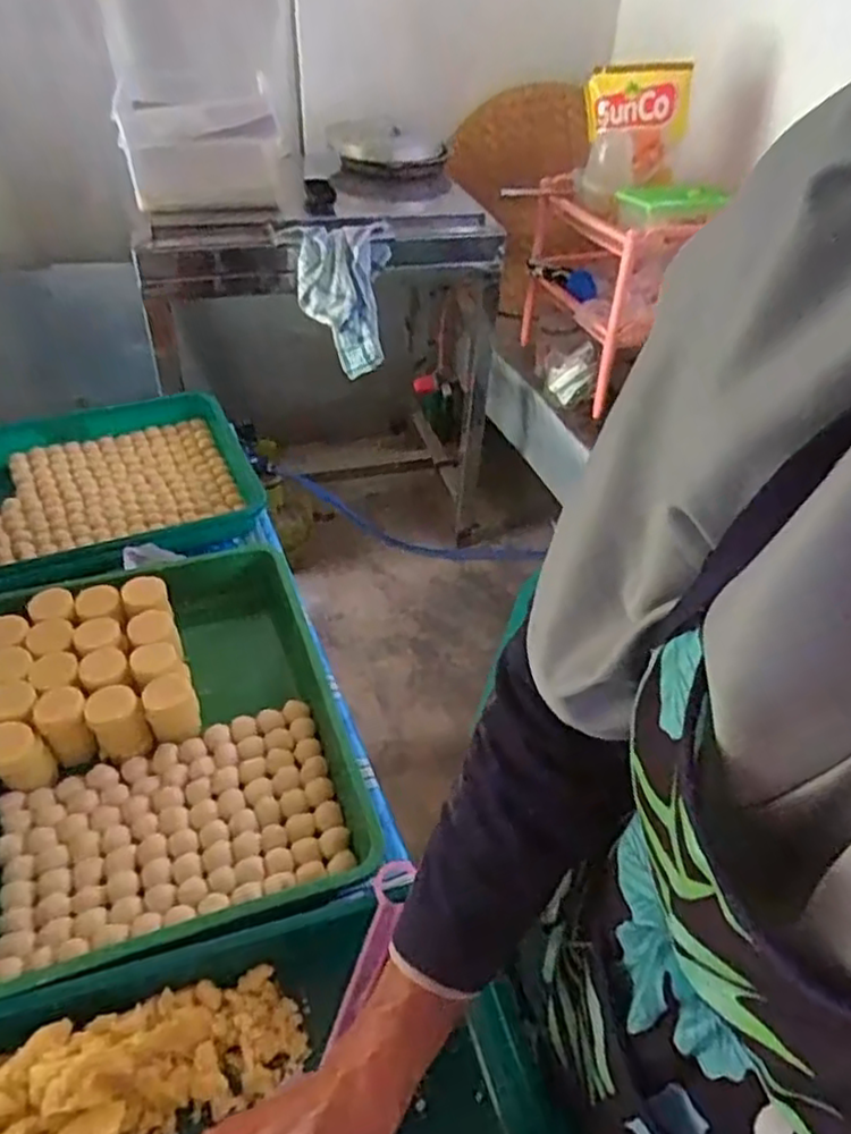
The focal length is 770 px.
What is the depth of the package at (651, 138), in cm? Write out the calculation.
Edges: (609, 65), (609, 211)
True size ≈ 28.3 cm
Apparent size = 211 - 65 = 146 px
Distance = focal length · true size / apparent size = 770 · 28.3 / 146 = 149.3 cm
